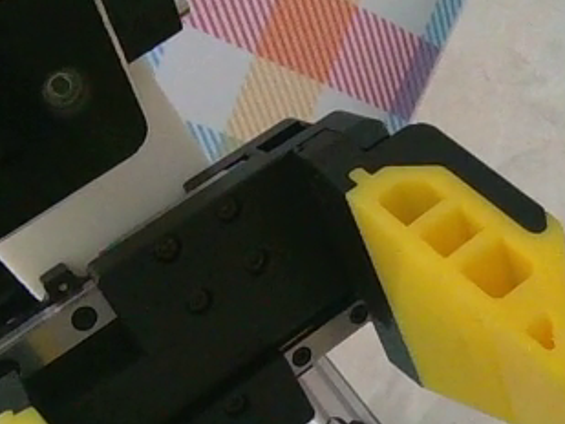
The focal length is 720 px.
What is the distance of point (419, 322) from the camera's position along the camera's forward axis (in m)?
0.15

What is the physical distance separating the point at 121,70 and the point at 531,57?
0.57 metres

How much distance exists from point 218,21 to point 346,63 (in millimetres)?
149

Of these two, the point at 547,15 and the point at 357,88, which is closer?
the point at 547,15

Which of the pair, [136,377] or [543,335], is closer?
[543,335]

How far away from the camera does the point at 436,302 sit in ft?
0.45

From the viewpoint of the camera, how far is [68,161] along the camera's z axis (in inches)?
5.31

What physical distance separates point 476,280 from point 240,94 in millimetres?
661

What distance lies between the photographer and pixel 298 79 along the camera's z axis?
31.17 inches

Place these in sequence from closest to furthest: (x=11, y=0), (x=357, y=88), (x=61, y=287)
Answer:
(x=11, y=0)
(x=61, y=287)
(x=357, y=88)

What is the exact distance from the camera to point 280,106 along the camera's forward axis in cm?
79.4

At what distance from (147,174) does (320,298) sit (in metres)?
0.05

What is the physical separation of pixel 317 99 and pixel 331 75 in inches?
1.16

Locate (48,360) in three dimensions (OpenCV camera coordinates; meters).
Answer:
(-0.052, 0.033, 0.157)

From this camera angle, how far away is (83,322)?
161 millimetres

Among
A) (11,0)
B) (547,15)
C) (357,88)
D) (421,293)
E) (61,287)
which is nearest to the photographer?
(11,0)

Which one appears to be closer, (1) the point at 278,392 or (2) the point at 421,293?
(2) the point at 421,293

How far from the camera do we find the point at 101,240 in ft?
0.55

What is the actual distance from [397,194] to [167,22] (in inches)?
2.22

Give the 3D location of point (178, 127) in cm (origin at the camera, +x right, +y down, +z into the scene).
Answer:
(-2.4, -1.9, 16.8)

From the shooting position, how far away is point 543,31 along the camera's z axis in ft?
2.07

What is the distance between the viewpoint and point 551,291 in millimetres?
123

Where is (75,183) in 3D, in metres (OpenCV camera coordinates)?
(-0.039, -0.005, 0.139)
